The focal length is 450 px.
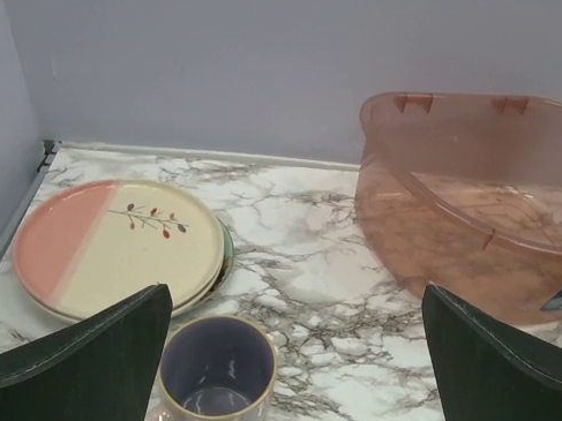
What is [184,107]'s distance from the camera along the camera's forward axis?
70.1 centimetres

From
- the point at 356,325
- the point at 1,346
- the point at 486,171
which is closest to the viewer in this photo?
the point at 1,346

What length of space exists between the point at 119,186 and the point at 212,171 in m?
0.164

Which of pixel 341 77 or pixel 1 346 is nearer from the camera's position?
pixel 1 346

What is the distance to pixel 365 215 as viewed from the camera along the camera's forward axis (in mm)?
604

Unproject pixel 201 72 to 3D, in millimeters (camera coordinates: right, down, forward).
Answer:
(-112, -196, 665)

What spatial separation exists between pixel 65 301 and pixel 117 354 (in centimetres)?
37.5

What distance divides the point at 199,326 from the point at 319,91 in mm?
447

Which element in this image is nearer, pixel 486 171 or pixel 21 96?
pixel 21 96

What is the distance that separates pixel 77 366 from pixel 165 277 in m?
0.392

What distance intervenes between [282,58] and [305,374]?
432 millimetres

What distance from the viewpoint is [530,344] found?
89mm

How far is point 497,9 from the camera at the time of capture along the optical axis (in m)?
0.613

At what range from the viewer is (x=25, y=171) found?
2.180 ft

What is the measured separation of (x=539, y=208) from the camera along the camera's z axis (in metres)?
0.736

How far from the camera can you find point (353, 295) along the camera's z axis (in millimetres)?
542

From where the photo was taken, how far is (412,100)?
63.2cm

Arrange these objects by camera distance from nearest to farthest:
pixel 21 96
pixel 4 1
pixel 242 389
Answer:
pixel 242 389 → pixel 4 1 → pixel 21 96

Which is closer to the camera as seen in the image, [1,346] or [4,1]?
[1,346]

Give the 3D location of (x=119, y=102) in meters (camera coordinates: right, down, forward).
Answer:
(-0.236, -0.158, 0.693)

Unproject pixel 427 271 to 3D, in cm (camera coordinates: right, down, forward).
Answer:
(17.0, 7.1, 51.0)

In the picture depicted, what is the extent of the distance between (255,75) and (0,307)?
0.432 meters

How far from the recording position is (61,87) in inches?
26.68
